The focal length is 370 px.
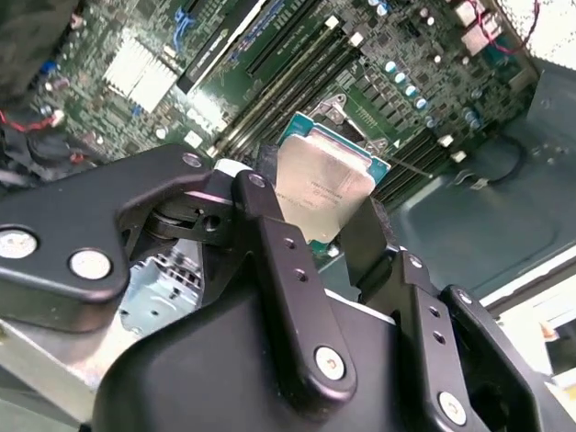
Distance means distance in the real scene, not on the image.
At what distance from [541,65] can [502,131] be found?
70mm

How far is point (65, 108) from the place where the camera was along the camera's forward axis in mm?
310

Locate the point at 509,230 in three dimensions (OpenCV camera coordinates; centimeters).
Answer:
(14.9, 1.0, 24.4)

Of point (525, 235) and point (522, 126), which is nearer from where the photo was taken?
point (525, 235)

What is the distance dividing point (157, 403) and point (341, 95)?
0.285 metres

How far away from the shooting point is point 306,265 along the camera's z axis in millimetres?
82

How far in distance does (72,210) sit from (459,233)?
27.6 centimetres

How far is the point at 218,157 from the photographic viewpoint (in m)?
0.322

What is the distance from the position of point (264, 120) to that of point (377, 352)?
0.848 ft

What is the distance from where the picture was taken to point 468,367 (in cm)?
9.9

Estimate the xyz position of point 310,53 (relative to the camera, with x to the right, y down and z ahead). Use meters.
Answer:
(0.018, -0.126, 0.282)

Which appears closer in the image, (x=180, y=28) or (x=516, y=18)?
(x=516, y=18)

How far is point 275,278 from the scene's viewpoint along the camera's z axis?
74 millimetres

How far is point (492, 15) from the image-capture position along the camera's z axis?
24.1 cm

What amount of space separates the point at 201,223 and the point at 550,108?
0.245 m

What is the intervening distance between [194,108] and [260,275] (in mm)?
262

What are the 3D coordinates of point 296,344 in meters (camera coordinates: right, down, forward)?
(0.001, 0.022, 0.062)

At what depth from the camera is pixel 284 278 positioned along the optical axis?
0.244 ft

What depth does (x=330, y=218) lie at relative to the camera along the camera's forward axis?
0.155 metres

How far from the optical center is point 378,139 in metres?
0.320

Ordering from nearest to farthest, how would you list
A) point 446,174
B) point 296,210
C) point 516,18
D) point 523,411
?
point 523,411, point 296,210, point 516,18, point 446,174

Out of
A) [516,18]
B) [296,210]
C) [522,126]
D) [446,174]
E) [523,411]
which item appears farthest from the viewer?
[446,174]

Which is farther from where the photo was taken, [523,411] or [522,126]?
[522,126]
